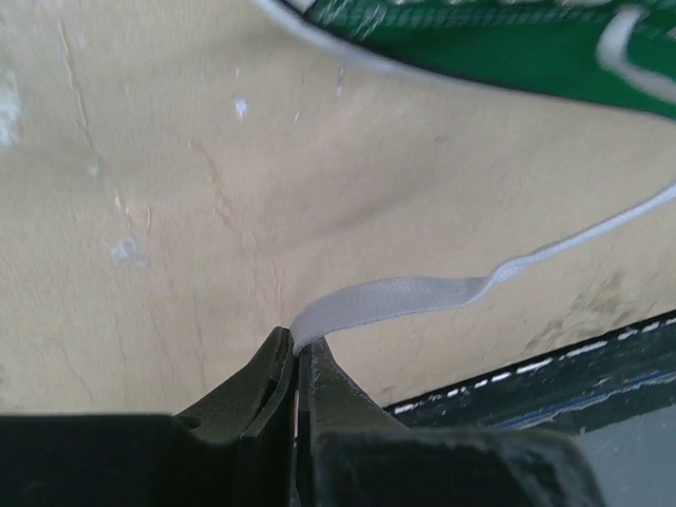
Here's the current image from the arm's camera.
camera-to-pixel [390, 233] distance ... 23 cm
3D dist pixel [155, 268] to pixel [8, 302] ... 7 cm
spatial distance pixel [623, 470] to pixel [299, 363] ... 49 cm
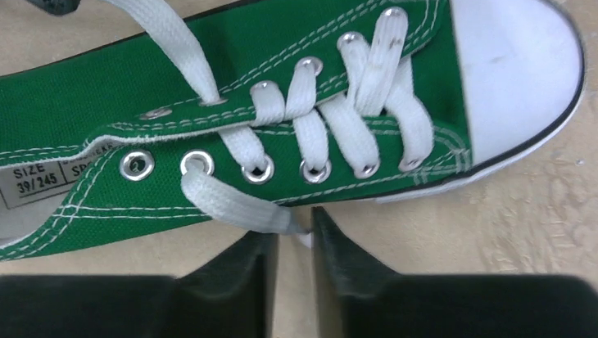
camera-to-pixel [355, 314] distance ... 5 cm
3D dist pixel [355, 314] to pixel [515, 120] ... 11 cm
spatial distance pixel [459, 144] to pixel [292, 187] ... 6 cm
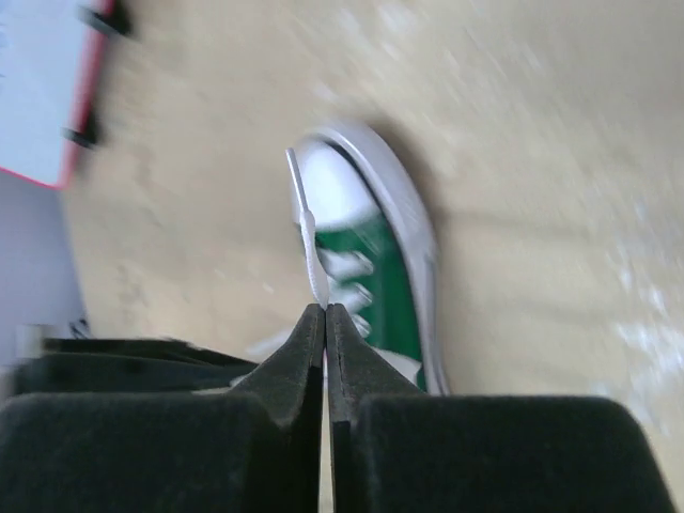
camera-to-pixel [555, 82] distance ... 21 cm
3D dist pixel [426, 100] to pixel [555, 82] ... 7 cm
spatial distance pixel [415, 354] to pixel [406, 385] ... 19 cm
